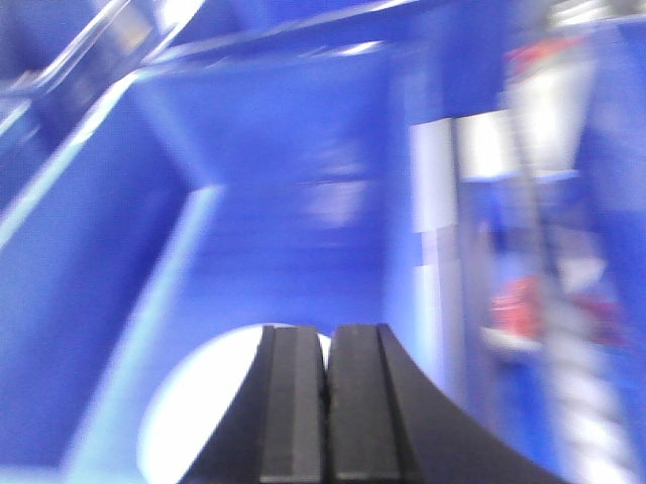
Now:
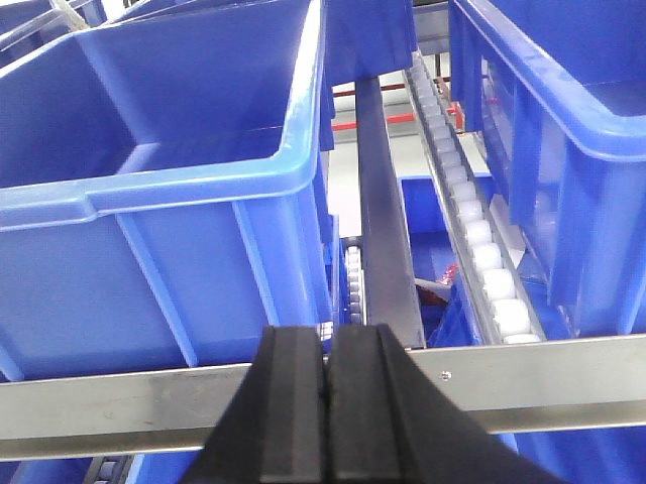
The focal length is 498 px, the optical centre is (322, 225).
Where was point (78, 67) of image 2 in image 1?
[142, 120]
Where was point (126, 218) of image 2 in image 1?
out of view
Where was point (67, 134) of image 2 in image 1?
[133, 204]
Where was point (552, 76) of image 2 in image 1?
out of view
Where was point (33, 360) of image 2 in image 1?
out of view
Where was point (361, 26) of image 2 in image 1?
[460, 64]
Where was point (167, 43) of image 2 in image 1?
[239, 93]
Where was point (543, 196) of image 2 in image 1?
out of view
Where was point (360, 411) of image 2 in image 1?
on the gripper
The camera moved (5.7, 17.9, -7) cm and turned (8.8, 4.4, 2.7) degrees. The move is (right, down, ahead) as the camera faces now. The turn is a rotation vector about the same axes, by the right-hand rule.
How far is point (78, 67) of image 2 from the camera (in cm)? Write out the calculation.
In image 1: (142, 120)
Lens distortion: small
With the camera's turn undone = (142, 120) rotated by (-8.8, -4.4, -2.7) degrees = (98, 205)
Shift in y = 205 - 67 = 138 px
Pixels from centre = 205 - 225 = -20 px
Depth = (focal length · move down - pixels from centre · move ahead) / shift = (498 · 17.9 - (-20) · (-7)) / 138 = (8914.2 - 140) / 138 = 8774.2 / 138 = 63.6 cm
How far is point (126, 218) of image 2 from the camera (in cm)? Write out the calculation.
In image 1: out of view, so can't triangulate
Depth ≈ 27.9 cm
